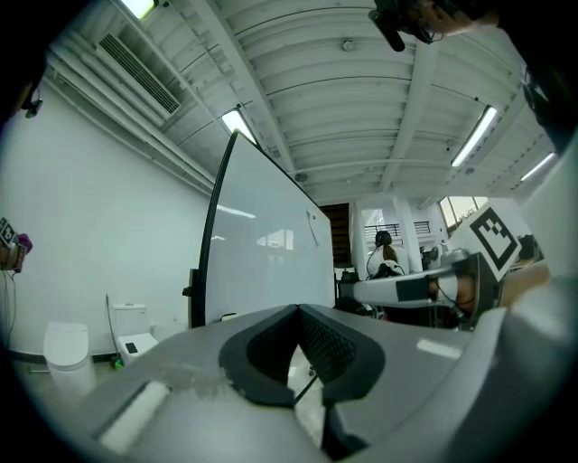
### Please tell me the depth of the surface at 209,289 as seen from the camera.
322 millimeters

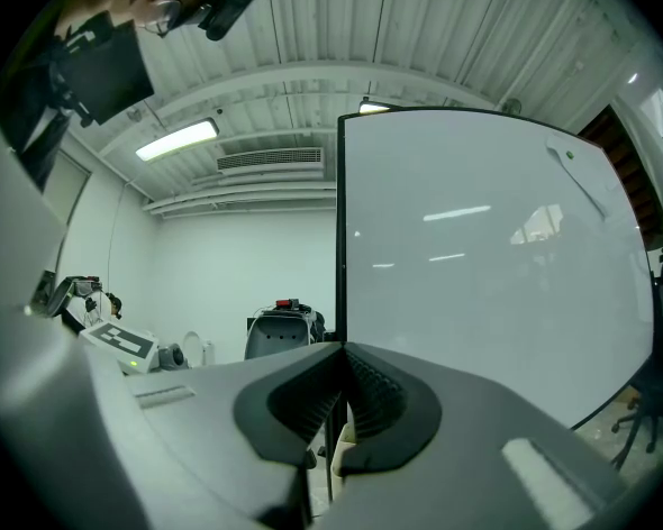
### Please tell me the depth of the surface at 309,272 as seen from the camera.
2301 millimeters

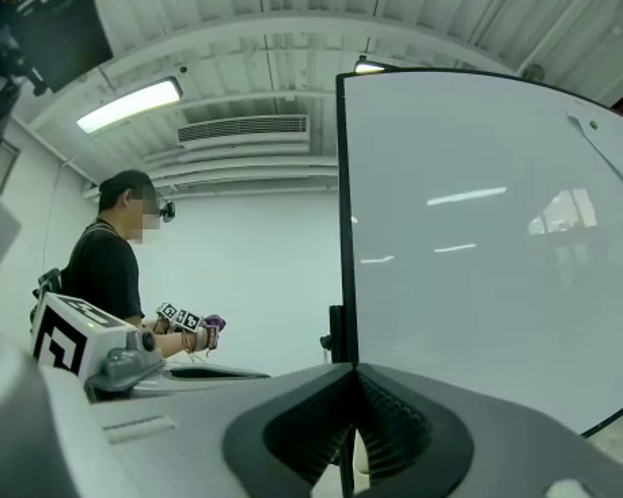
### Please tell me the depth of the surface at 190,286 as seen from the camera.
2384 millimeters

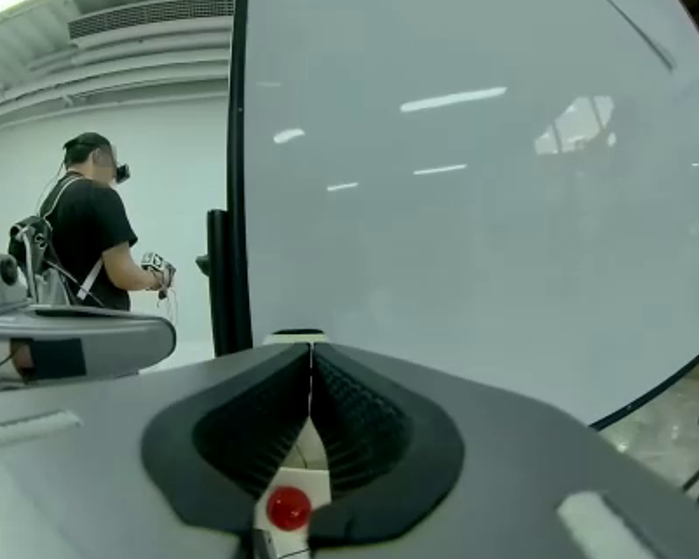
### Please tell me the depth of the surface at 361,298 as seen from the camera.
262 millimeters

